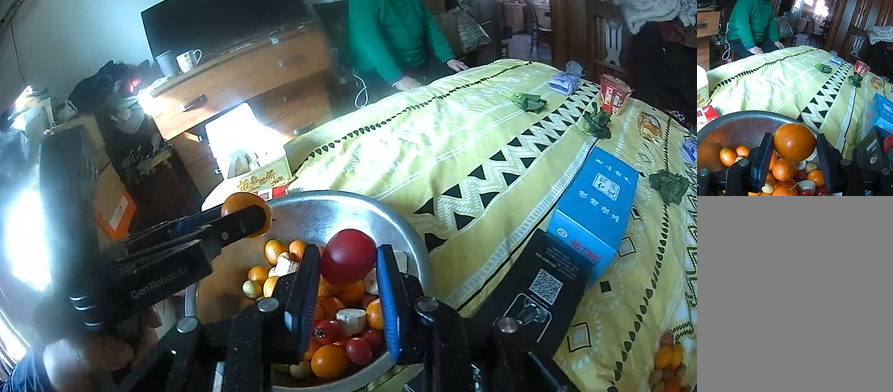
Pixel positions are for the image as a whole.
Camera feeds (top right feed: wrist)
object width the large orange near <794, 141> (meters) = 0.035
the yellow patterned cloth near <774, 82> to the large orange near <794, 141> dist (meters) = 0.488
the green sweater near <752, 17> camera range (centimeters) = 97.4
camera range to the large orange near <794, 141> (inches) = 4.0
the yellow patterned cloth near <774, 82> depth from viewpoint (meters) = 0.568
